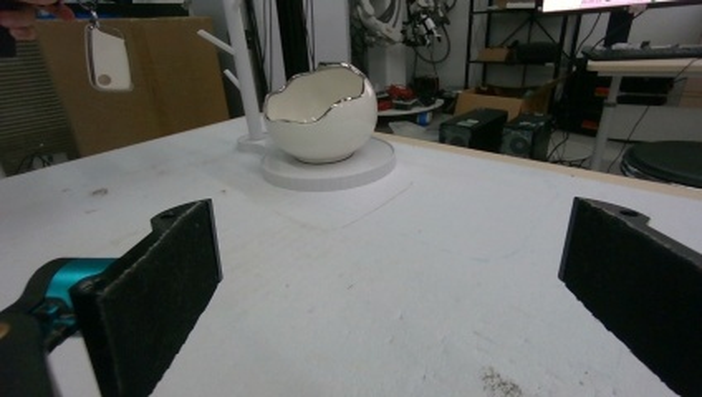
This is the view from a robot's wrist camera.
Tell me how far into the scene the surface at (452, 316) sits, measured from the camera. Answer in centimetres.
Estimated at 21.6 centimetres.
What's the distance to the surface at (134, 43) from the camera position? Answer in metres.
It's roughly 1.707 metres from the lens.
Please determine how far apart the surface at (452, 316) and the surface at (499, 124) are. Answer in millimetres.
Approximately 1752 millimetres.
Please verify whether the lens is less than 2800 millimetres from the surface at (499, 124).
yes
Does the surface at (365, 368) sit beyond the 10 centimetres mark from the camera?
yes
